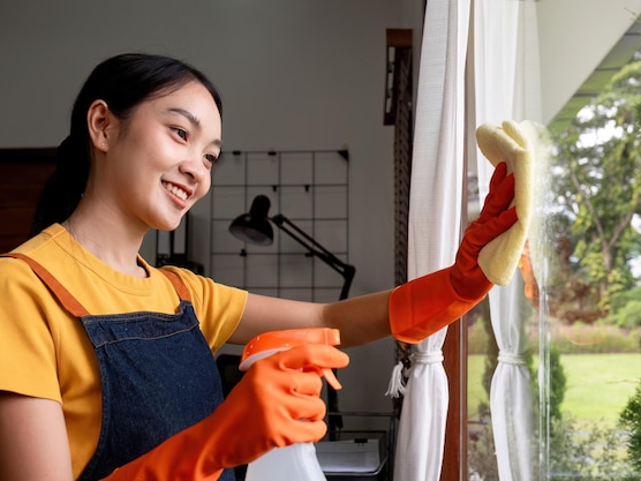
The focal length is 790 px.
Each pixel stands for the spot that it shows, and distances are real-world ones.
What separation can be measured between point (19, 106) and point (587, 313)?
317cm

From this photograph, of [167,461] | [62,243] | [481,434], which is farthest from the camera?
[481,434]

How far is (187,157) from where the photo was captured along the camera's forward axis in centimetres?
102

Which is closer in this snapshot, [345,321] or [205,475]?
[205,475]

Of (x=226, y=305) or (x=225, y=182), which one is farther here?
(x=225, y=182)

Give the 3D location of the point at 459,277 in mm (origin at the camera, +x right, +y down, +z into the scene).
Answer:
(195, 52, 1110)

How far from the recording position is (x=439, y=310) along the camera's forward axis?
1133 millimetres

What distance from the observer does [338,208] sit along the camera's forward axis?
404 centimetres

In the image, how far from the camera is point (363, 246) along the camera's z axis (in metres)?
4.00

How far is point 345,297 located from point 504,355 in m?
2.03

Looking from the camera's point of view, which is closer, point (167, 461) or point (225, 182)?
point (167, 461)

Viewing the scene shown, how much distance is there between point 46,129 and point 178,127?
11.2 feet

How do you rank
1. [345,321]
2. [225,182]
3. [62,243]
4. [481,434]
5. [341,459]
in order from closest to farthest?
[62,243], [345,321], [481,434], [341,459], [225,182]

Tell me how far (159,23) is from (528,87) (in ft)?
10.1

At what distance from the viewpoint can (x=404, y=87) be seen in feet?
8.44

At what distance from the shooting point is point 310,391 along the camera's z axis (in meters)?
0.76

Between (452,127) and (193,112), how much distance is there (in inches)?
22.1

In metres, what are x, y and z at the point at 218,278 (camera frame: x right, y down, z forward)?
(-0.53, 0.20, 4.09)

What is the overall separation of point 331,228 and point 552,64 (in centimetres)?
256

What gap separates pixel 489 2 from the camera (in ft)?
5.05

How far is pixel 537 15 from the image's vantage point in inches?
58.7

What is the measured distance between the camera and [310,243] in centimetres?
401

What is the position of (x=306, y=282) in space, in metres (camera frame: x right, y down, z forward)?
(-0.07, 0.21, 4.02)
